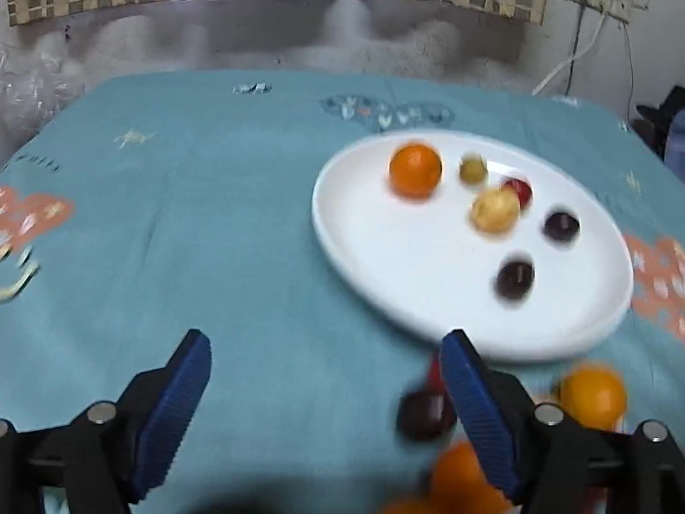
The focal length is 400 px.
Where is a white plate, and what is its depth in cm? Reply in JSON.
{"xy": [419, 261], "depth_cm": 27.6}
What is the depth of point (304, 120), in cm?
43.2
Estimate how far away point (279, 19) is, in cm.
92.3
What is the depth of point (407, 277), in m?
0.262
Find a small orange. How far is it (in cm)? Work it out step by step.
Position in the image: (415, 168)
Edge pixels: (415, 142), (415, 199)
Size in pixels = 199 - 142 = 57 px
Real size ≈ 4.6 cm
Distance from the camera = focal length * real size / size in pixels = 400 * 4.6 / 57 = 32.3 cm
